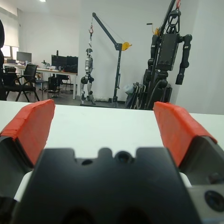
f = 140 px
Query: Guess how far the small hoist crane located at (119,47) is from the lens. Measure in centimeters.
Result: Its depth is about 267.2 cm.
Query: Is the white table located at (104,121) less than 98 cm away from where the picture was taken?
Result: yes
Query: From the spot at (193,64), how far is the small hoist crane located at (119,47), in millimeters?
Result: Around 1299 mm.
